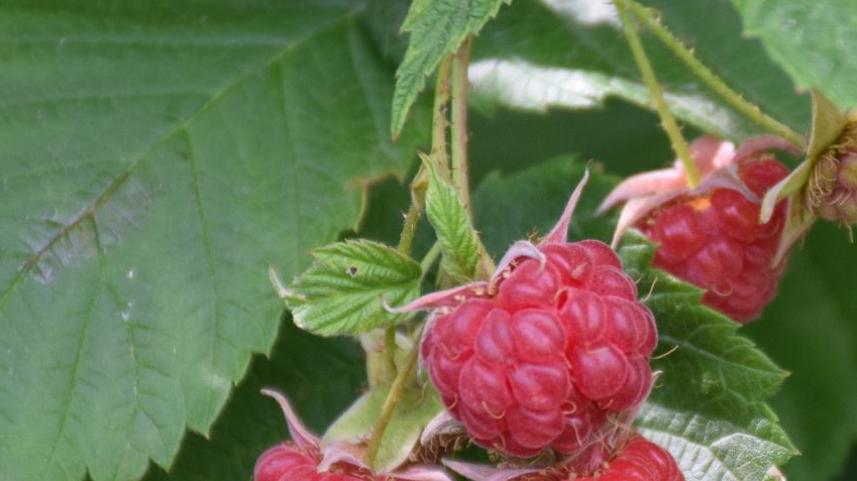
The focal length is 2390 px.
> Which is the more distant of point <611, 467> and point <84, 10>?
point <84, 10>
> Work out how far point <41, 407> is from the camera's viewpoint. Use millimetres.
213 mm
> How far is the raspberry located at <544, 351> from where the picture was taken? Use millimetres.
188 mm
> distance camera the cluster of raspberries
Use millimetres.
190 mm
